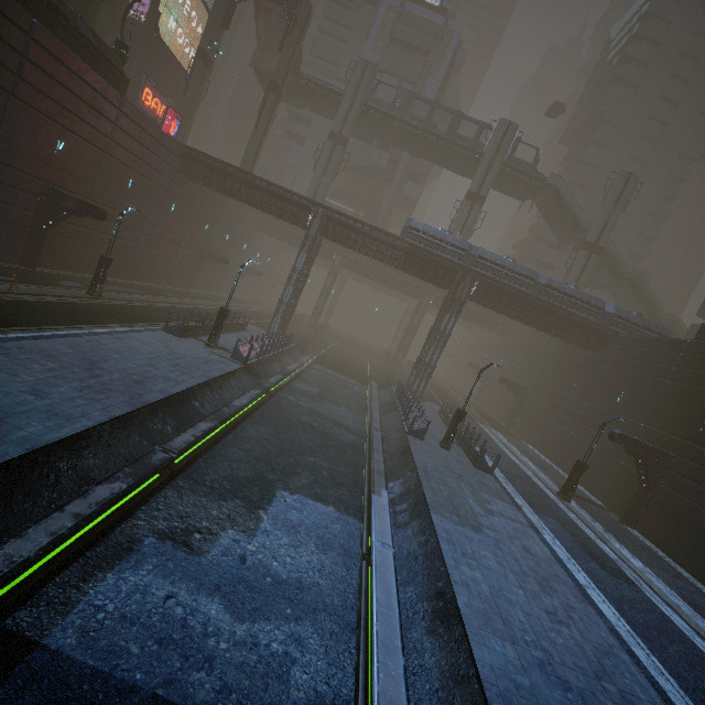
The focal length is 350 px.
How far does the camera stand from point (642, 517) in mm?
20734

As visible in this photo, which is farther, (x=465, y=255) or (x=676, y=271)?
(x=676, y=271)

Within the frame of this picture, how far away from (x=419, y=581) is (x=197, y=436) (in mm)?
7860

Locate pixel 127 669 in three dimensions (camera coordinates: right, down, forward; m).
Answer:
(-3.49, 4.91, 5.46)

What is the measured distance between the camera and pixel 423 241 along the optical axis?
28.7m

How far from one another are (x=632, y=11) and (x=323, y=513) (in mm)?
83261

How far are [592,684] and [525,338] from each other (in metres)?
41.5

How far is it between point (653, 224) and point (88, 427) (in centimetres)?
7036

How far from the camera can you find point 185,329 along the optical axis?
20.3 metres

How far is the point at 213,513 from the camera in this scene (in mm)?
9414

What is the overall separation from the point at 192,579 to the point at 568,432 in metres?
31.0

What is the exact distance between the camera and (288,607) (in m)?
7.65

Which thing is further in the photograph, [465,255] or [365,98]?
[365,98]

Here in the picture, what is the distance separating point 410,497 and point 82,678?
35.4 feet

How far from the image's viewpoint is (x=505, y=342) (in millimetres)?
50438

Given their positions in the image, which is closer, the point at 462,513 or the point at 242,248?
the point at 462,513

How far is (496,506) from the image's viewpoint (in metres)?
15.3

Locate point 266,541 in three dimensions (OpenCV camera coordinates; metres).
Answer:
(-2.27, 4.96, 9.25)

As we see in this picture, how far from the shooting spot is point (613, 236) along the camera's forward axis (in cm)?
5225

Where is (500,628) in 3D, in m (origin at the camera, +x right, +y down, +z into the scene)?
(3.41, 6.35, 8.11)

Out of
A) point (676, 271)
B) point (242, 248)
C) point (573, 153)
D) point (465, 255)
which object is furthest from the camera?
point (676, 271)

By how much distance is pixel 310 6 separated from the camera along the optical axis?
33.5 meters

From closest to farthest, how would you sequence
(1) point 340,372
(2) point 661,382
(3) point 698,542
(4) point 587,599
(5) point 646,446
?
(4) point 587,599, (3) point 698,542, (5) point 646,446, (2) point 661,382, (1) point 340,372
